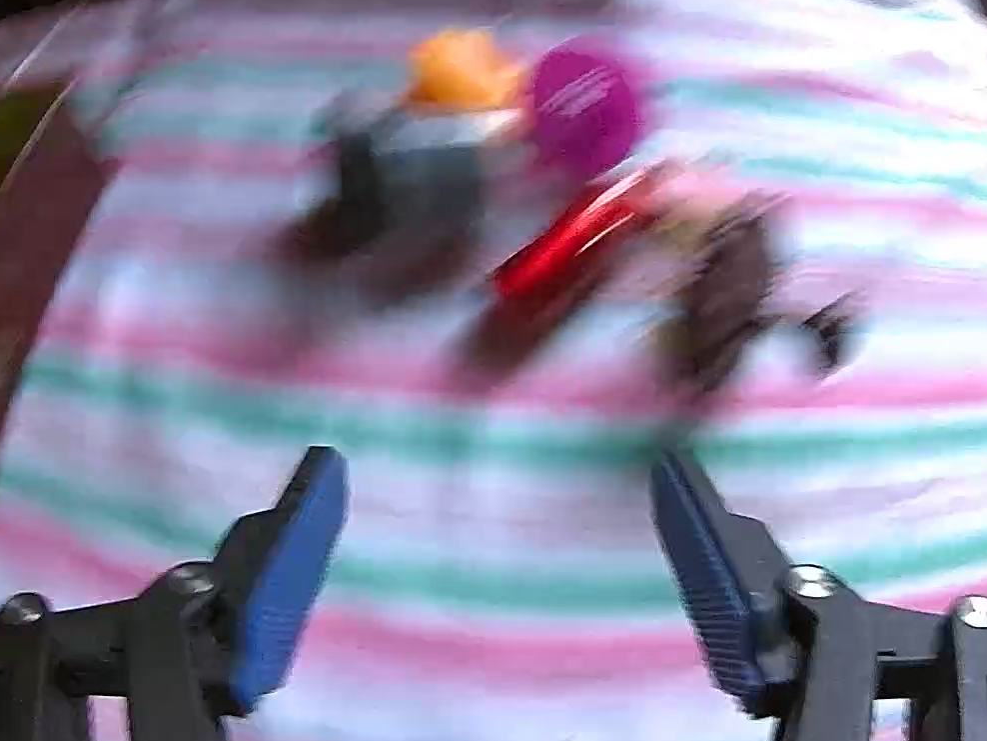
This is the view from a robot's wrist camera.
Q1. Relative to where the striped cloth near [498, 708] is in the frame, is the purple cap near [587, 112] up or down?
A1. Up

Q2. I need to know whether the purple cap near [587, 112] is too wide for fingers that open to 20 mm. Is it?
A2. Yes

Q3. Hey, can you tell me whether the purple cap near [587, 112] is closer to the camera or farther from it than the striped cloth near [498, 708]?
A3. Farther

